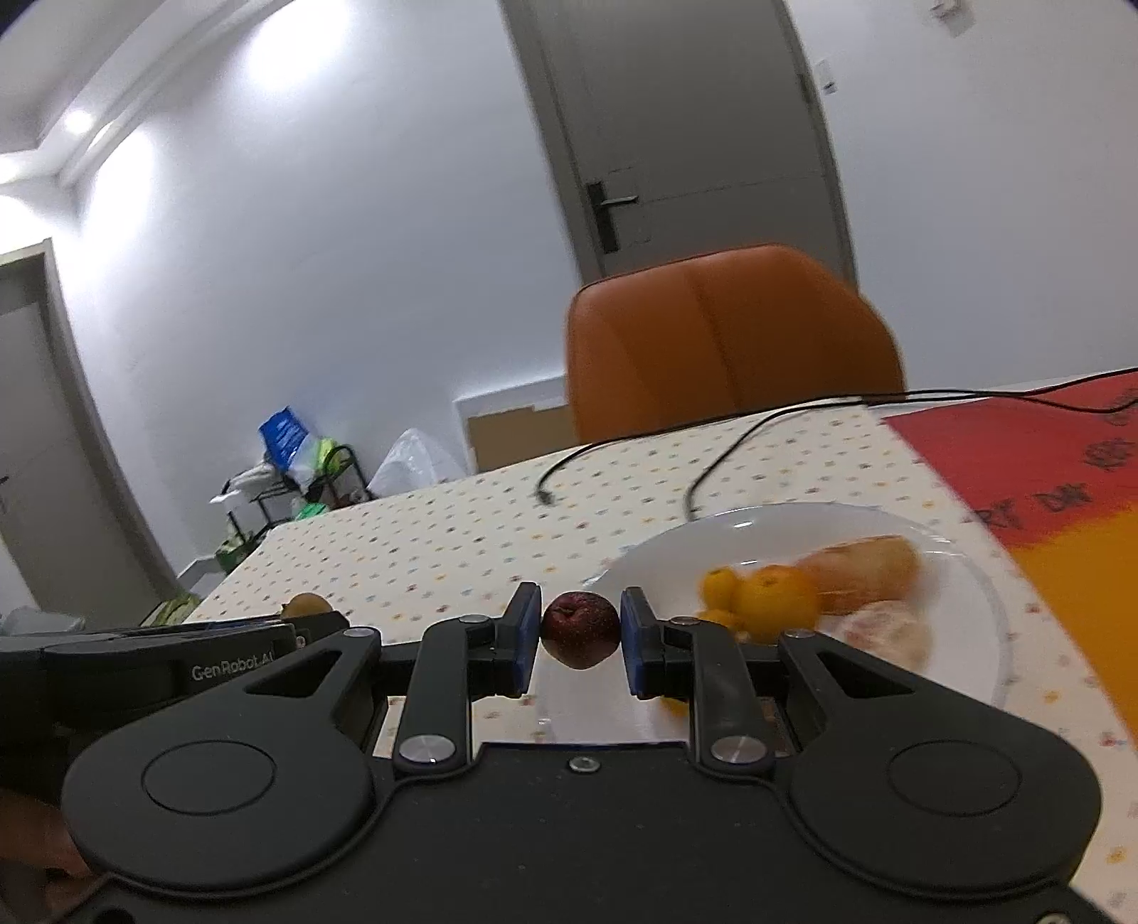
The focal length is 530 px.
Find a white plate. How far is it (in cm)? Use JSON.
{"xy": [582, 704], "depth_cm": 21.8}
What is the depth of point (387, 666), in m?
0.086
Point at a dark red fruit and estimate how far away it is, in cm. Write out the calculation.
Position in the image: (578, 623)
Opposite edges: (548, 651), (612, 605)
Size in pixels = √((612 - 548)² + (651 - 605)²) = 79 px
True size ≈ 1.8 cm
Depth = focal length · true size / size in pixels = 530 · 1.8 / 79 = 12.1 cm
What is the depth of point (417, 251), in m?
1.608
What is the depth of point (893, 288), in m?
1.274
